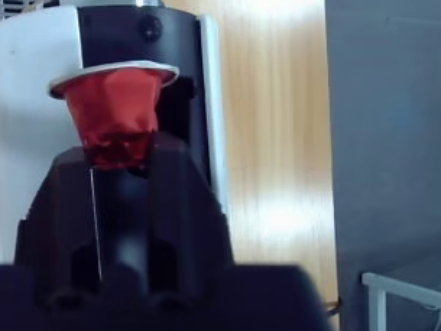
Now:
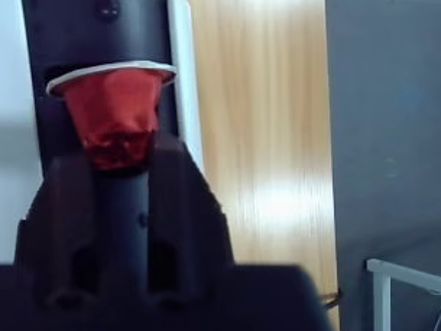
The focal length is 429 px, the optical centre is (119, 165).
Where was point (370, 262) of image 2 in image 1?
[366, 275]
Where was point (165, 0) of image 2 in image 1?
[198, 22]
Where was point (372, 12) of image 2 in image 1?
[366, 30]
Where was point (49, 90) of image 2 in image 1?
moved
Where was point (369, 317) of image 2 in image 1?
out of view
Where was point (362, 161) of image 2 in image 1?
[357, 176]
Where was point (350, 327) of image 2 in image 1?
out of view
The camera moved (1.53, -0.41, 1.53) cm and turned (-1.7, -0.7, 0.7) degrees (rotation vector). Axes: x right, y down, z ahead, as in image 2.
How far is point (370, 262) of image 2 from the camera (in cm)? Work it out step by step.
Match in image 1: (366, 275)
Lens distortion: small
Without the rotation = (366, 275) rotated by (1.7, 0.7, -0.7) degrees = (373, 259)
Parallax in x = 373 - 370 = 3 px, too small to triangulate
Depth ~ 163.8 cm
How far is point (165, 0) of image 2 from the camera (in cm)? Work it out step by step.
Match in image 1: (198, 22)
Lens distortion: small
Without the rotation = (198, 22) rotated by (1.7, 0.7, -0.7) degrees = (202, 6)
Parallax in x = 202 - 165 = 37 px
Pixels from centre = 202 - 119 = 83 px
Depth = (focal length * move right - pixels from centre * move ahead) / parallax = (429 * 1.53 - 83 * 1.53) / 37 = (656.37 - 126.99) / 37 = 529.38 / 37 = 14.3 cm
